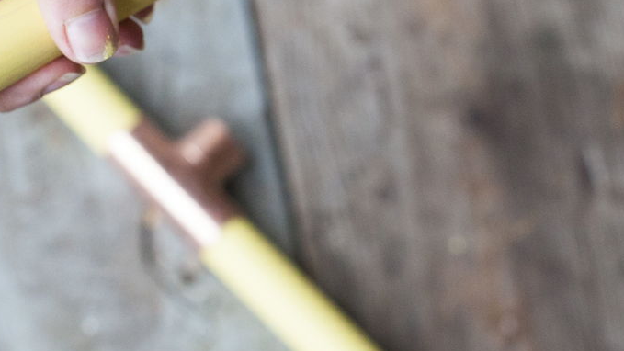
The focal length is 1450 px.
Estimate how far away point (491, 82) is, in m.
0.55
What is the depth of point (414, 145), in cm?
54.4
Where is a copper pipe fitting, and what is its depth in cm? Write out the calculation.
Location: (183, 174)
Endpoints: (117, 133), (238, 215)
Size in pixels = sqrt((238 - 117)^2 + (215 - 133)^2) = 146 px
Real size: about 5.2 cm
Distance = focal length * real size / size in pixels = 1450 * 5.2 / 146 = 51.6 cm
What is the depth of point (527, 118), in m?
0.55
